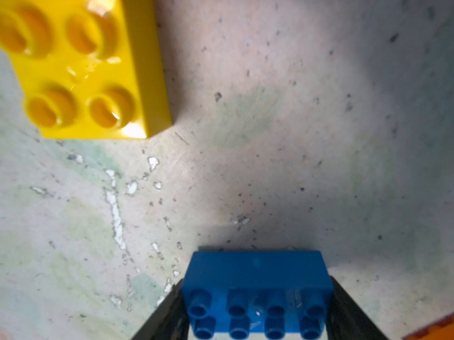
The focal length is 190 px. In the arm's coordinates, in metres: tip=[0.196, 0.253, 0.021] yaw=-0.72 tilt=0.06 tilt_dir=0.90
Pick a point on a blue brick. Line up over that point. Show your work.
Blue brick: at (256, 283)
Spot straight below the gripper: (252, 284)
Offset right in the image ≈ 0.002 m
Offset up in the image ≈ 0.015 m
Image right, in the arm's axes = (cos(yaw), sin(yaw)) = (cos(-0.72), sin(-0.72)) = (0.752, -0.659)
Image up, in the arm's axes = (-sin(yaw), cos(yaw)) = (0.659, 0.752)
Move = offset right × image right + offset up × image up = 0.002 × (0.752, -0.659) + 0.015 × (0.659, 0.752) = (0.011, 0.010) m
Goal = tip + move = (0.196, 0.253) + (0.011, 0.010) = (0.207, 0.263) m
Distance to move = √(0.011² + 0.010²) = 0.015 m
Lined up before moving (within 0.02 m)? 0.015 < 0.02, so yes
